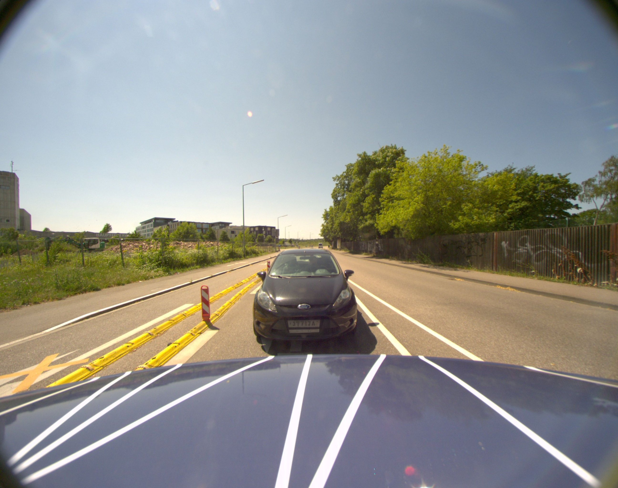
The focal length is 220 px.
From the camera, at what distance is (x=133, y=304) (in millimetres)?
6364

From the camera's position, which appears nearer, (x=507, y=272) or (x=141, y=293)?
(x=141, y=293)

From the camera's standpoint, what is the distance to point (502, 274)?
10.3 meters

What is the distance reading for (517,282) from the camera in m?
8.84

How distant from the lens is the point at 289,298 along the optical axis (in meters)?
3.18

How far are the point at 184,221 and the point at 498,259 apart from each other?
242 ft

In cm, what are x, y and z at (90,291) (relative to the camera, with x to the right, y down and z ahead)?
(-741, 152, 733)

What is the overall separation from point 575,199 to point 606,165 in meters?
12.5

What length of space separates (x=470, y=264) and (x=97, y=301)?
16.6m

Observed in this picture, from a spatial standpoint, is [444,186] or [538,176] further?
[538,176]

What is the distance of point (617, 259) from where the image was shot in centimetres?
676

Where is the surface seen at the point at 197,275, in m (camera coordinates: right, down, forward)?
(-6.42, 1.62, 12.32)

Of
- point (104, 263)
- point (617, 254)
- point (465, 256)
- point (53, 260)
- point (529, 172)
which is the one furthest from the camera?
point (529, 172)

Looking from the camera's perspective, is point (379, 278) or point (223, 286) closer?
point (223, 286)

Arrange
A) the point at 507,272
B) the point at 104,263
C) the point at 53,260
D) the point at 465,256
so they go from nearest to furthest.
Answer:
the point at 507,272
the point at 465,256
the point at 104,263
the point at 53,260

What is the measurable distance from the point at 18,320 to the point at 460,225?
1770 centimetres

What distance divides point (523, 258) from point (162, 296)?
575 inches

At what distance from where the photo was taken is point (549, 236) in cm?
859

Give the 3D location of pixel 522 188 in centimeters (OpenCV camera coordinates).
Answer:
(4458, -1218, 4570)

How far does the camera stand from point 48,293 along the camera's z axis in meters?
6.69

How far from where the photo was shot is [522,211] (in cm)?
4486

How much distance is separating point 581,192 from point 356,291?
248ft

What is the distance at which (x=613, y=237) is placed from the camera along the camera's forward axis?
6.89 meters
